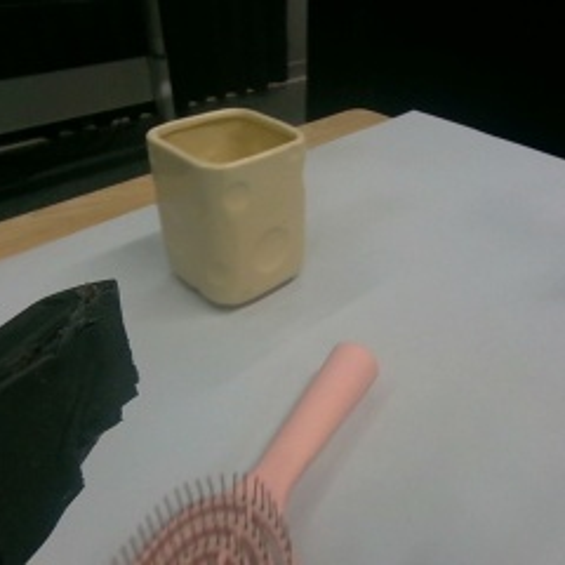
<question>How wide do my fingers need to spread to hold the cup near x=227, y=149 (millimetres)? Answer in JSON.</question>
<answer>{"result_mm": 99}</answer>
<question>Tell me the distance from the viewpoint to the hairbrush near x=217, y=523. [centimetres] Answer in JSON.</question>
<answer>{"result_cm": 21.5}</answer>
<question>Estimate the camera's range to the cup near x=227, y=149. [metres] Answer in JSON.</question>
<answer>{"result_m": 0.373}</answer>
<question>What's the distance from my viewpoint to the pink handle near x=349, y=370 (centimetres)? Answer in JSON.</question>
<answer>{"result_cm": 28.1}</answer>
